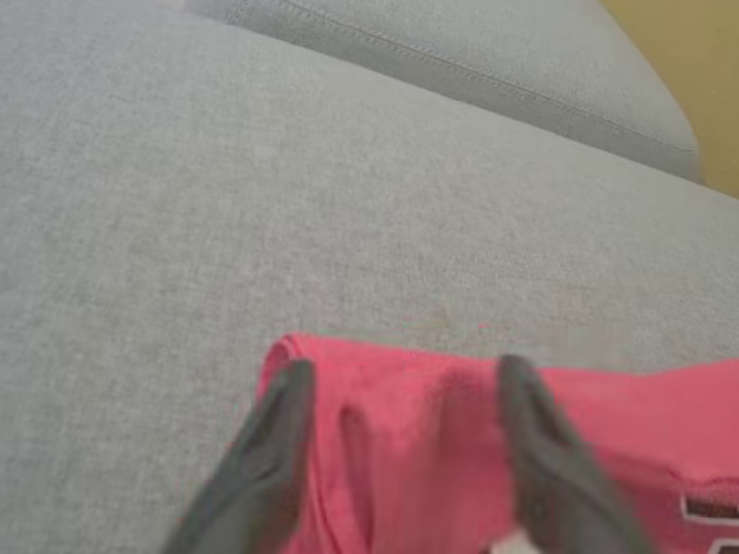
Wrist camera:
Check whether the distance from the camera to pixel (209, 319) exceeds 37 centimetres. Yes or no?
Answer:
no
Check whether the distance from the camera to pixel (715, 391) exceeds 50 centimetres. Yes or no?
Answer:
no
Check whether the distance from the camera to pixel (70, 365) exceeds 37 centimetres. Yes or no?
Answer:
no
